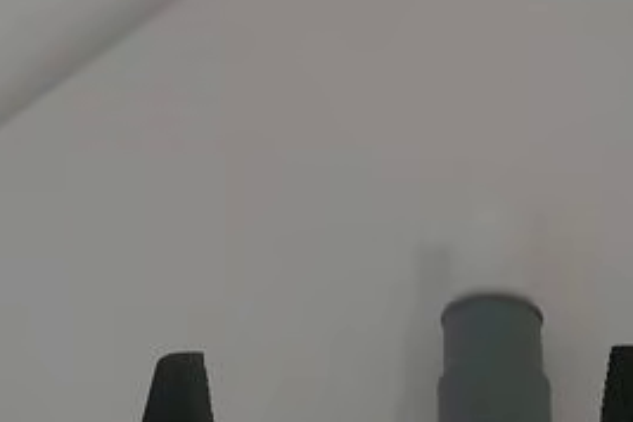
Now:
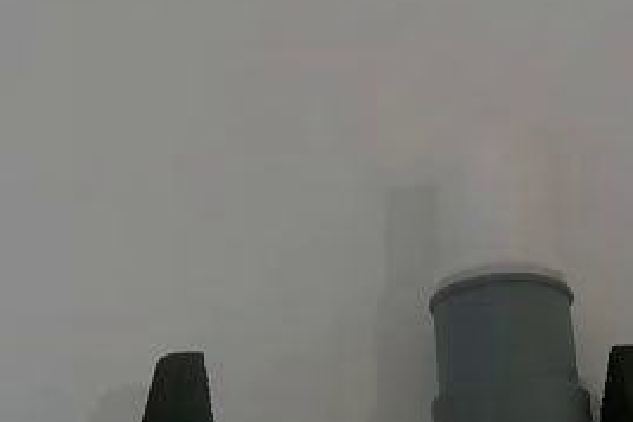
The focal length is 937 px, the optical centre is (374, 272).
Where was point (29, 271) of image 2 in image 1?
[172, 339]
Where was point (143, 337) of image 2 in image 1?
[250, 388]
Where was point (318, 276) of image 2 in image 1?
[380, 348]
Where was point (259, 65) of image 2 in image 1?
[349, 199]
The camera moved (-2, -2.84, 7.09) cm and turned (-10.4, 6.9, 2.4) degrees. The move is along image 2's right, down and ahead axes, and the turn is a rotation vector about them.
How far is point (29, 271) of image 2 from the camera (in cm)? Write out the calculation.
Match in image 1: (172, 339)
Lens distortion: small
With the camera's turn undone = (172, 339) rotated by (10.4, -6.9, -2.4) degrees = (49, 179)
Disparity in y = 179 − 271 = -92 px
Pixels from centre = 179 − 272 = -93 px
Depth = (focal length × move down − pixels from centre × move ahead) / disparity = (937 × (-2.84) − (-93) × 7.09) / (-92) = (-2661.08 − (-659.37)) / (-92) = -2001.71 / (-92) = 21.8 cm
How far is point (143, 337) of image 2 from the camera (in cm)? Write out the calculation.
Match in image 1: (250, 388)
Lens distortion: small
With the camera's turn undone = (250, 388) rotated by (10.4, -6.9, -2.4) degrees = (135, 225)
Disparity in y = 225 − 337 = -112 px
Pixels from centre = 225 − 272 = -47 px
Depth = (focal length × move down − pixels from centre × move ahead) / disparity = (937 × (-2.84) − (-47) × 7.09) / (-112) = (-2661.08 − (-333.23)) / (-112) = -2327.85 / (-112) = 20.8 cm
